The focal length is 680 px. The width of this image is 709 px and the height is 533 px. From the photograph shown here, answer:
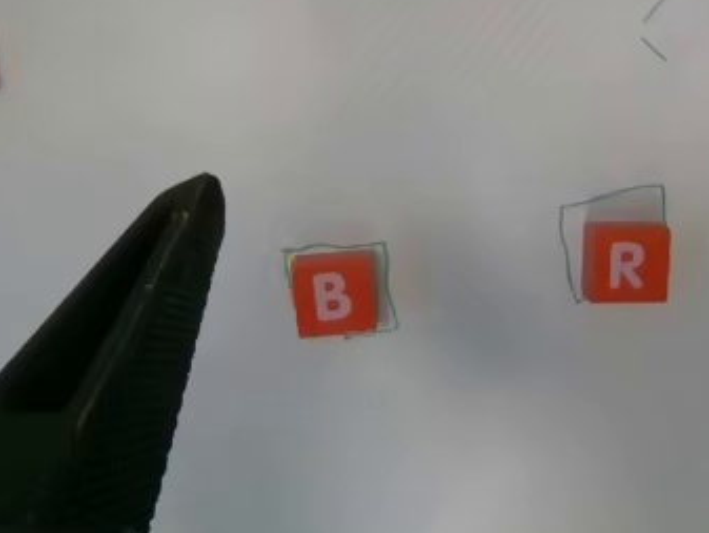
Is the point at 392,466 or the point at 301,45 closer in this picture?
the point at 301,45

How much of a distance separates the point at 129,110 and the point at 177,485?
152 millimetres

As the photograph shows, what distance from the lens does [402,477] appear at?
0.285 metres

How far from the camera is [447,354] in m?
0.274

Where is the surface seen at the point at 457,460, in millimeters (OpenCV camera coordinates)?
(43, 80, 283)

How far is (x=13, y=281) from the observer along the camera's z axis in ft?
0.911

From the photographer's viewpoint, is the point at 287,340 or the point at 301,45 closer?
the point at 301,45

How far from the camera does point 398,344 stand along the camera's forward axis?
274 mm

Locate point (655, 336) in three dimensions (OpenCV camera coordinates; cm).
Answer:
(12.3, 2.8, 26.8)

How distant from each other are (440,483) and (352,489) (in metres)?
0.037

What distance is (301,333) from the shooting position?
0.854 feet

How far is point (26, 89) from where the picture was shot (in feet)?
0.862

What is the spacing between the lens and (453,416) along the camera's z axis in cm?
27.9

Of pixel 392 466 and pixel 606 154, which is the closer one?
pixel 606 154

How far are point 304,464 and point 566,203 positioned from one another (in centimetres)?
15.0

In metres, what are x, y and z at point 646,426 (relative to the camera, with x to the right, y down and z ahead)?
(0.122, 0.067, 0.276)

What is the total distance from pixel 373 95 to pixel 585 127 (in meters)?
0.083

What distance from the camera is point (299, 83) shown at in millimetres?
256

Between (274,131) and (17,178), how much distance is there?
0.100m

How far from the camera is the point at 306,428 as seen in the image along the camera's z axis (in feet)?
0.929

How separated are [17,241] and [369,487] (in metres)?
0.170
